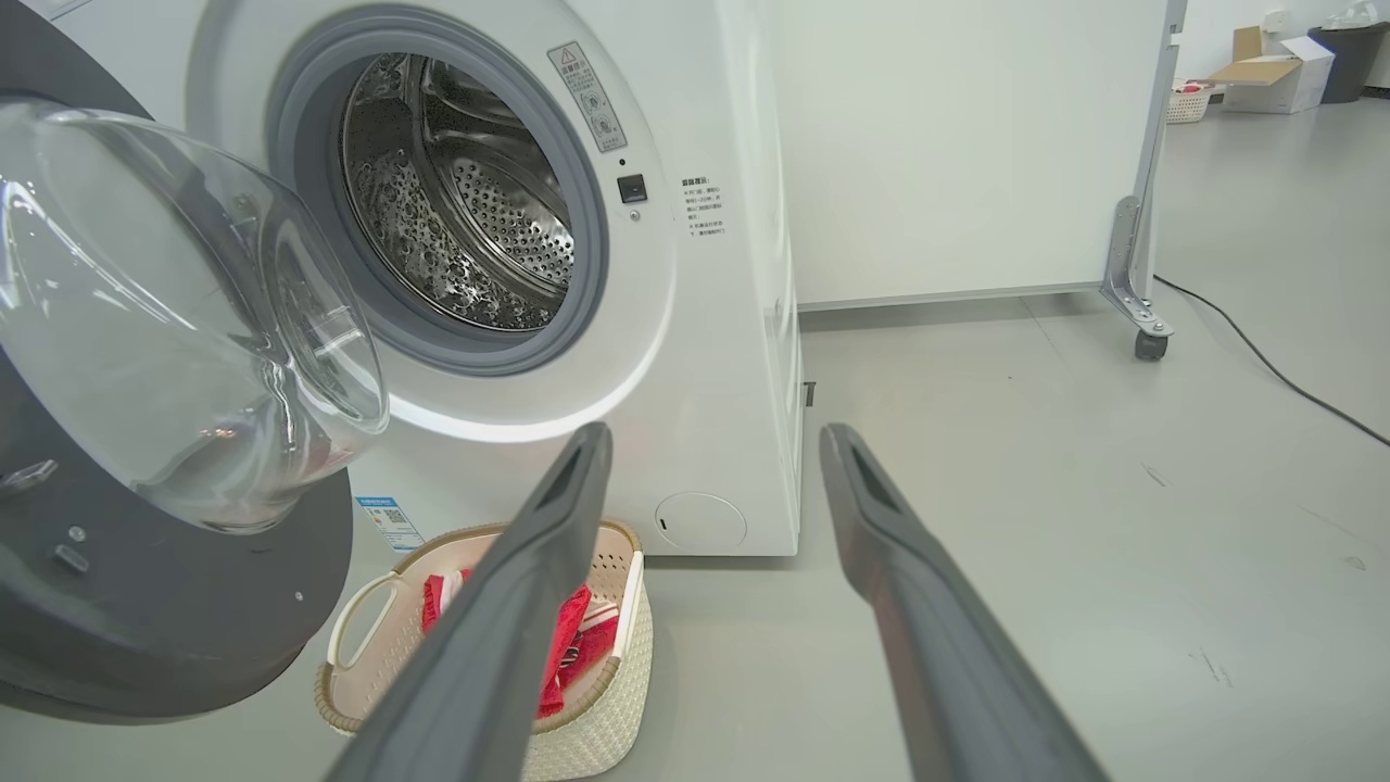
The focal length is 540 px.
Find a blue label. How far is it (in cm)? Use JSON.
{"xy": [383, 522], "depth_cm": 69.1}
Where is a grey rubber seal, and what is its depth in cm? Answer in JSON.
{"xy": [585, 218], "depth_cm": 41.9}
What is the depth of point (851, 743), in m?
0.425
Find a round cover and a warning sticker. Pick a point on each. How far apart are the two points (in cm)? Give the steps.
Round cover: at (700, 520), depth ~ 57.0 cm
Warning sticker: at (585, 80), depth ~ 36.2 cm
Difference across the image ~ 36.1 cm
Depth difference = 57.0 - 36.2 = 20.8 cm
Total distance = sqrt(difference across the image**2 + depth difference**2) = sqrt(36.1**2 + 20.8**2) = 41.7 cm
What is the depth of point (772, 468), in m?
0.512
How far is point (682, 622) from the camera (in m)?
0.557
